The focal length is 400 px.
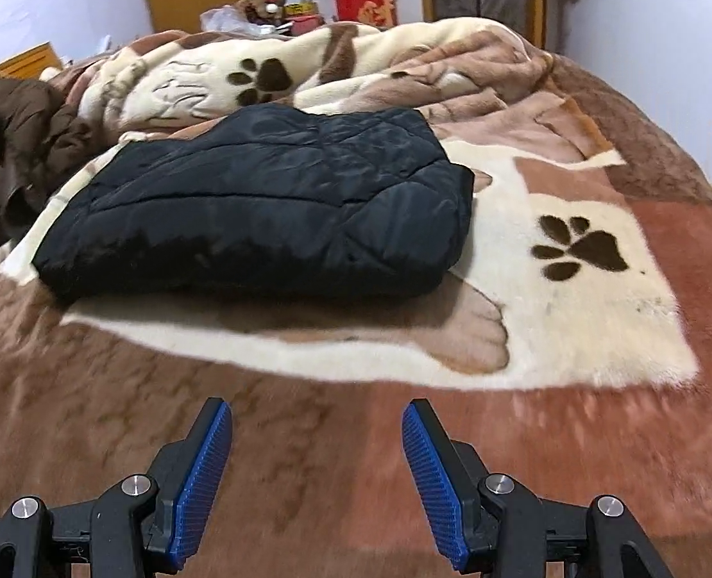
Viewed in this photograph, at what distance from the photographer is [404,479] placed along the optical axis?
248mm

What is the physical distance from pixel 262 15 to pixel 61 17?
3.609ft

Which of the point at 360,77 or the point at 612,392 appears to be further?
the point at 360,77

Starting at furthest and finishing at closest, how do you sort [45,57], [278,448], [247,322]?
[45,57] → [247,322] → [278,448]

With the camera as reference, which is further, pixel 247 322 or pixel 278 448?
pixel 247 322

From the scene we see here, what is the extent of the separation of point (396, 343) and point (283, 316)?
113 mm

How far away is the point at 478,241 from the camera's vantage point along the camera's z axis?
1.415 ft

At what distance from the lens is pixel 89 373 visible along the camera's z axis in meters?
0.328

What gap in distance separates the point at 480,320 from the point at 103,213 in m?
0.420

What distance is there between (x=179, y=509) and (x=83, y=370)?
1.202ft

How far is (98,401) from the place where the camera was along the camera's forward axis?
30.3 cm

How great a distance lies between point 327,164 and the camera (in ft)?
1.219

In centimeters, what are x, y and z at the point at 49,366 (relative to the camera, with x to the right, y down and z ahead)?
(-33.1, 8.2, 32.9)

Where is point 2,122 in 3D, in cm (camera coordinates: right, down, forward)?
(-71.4, -36.8, 51.5)

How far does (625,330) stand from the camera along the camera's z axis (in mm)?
314

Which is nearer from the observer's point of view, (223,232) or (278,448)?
(278,448)

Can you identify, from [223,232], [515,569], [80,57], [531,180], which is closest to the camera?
[515,569]

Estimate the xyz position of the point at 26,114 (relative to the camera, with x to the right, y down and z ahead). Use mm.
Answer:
(-646, -371, 528)

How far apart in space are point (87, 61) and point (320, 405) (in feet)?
3.665

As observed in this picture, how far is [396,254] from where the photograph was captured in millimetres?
333

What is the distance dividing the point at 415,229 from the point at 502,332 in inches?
4.92

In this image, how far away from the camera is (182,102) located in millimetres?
718

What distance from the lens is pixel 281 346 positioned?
0.354 metres
